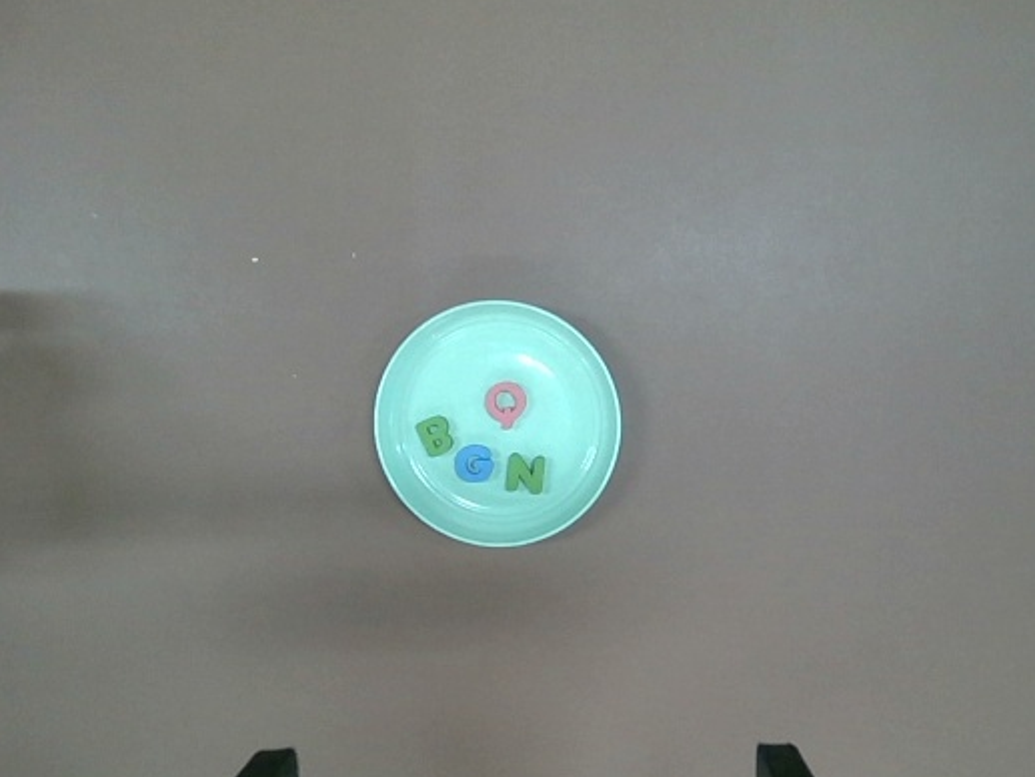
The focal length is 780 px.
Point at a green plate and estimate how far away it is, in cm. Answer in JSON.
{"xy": [497, 405], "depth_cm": 64.0}
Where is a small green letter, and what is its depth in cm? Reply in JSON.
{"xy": [523, 473], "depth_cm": 64.7}
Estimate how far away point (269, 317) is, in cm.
63.4
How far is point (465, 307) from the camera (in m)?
0.608
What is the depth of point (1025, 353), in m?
0.629
